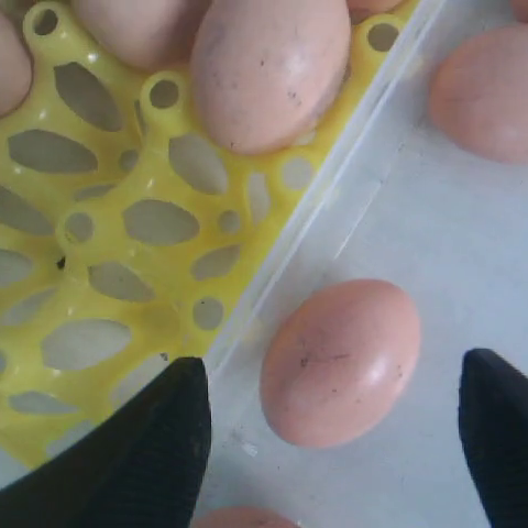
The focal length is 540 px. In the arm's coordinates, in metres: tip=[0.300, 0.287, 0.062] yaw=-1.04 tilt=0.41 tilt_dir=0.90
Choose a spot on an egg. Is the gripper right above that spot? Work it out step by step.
Egg: at (341, 361)
Going straight down, the gripper lands at: (348, 364)
Error right in the picture ~ -0.002 m
Error up in the picture ~ 0.001 m
Picture right, in the arm's axes = (cos(yaw), sin(yaw)) = (cos(-1.04), sin(-1.04)) = (0.506, -0.862)
Picture up, in the arm's axes = (-sin(yaw), cos(yaw)) = (0.862, 0.506)
Move = error right * picture right + error up * picture up = -0.002 * (0.506, -0.862) + 0.001 * (0.862, 0.506) = (0.000, 0.002) m
Goal = tip + move = (0.300, 0.287) + (0.000, 0.002) = (0.300, 0.289) m
Length of the move = sqrt(0.000**2 + 0.002**2) = 0.002 m
Lined up (within 0.02 m)? 0.002 < 0.02, so yes
